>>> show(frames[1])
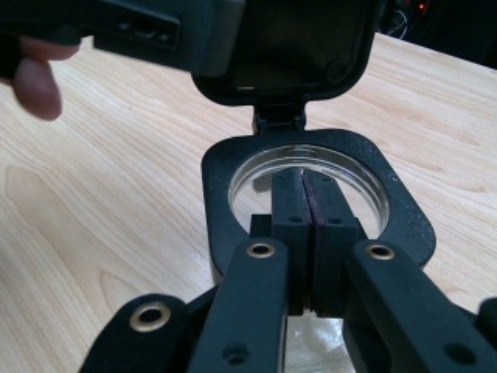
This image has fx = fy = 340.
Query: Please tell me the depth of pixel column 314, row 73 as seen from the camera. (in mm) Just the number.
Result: 144
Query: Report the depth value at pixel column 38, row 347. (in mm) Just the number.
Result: 163
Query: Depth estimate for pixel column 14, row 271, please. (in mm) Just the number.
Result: 192
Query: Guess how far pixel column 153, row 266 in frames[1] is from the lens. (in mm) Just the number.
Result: 193
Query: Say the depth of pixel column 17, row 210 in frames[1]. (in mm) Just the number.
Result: 224
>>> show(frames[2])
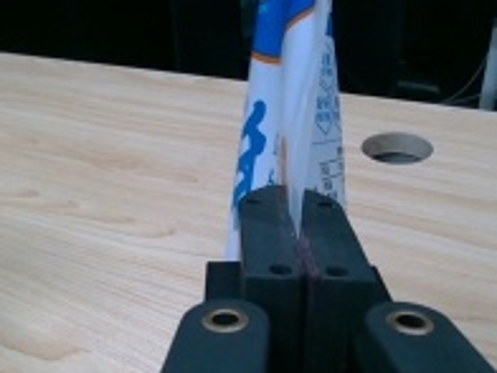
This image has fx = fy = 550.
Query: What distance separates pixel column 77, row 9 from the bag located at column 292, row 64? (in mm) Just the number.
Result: 1517
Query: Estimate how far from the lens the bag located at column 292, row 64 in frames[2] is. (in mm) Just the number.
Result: 111
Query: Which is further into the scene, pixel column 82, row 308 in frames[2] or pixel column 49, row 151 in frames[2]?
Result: pixel column 49, row 151 in frames[2]
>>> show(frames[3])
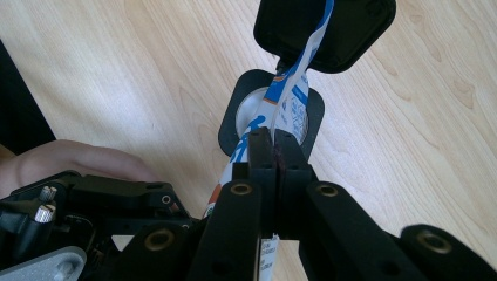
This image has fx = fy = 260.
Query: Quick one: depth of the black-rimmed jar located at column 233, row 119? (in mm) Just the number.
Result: 197
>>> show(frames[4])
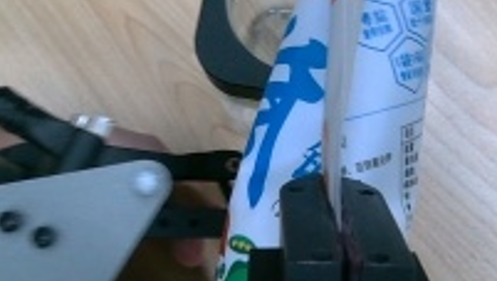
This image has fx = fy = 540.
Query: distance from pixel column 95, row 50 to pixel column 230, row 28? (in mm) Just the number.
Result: 120
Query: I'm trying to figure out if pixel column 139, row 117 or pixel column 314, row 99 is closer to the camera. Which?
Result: pixel column 314, row 99
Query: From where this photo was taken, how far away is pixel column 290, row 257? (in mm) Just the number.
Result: 80
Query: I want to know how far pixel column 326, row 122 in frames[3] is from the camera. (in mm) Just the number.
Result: 286
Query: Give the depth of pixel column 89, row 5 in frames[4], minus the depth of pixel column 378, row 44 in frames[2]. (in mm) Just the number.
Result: -1255
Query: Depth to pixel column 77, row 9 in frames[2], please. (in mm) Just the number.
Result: 1483
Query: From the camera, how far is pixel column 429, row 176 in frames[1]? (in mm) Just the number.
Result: 247
